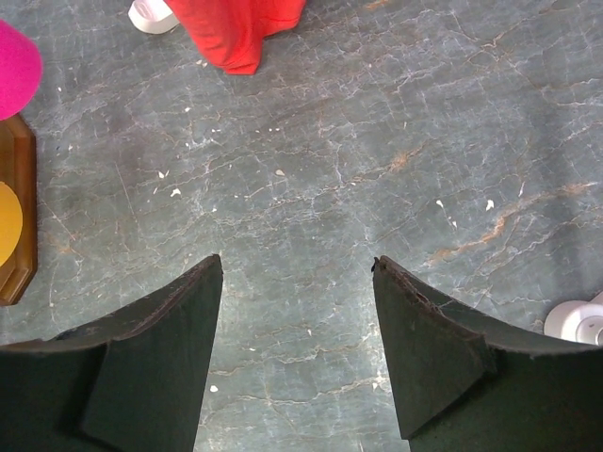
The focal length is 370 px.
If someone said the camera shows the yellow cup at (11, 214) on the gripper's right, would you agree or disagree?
disagree
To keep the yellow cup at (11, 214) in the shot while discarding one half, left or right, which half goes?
right
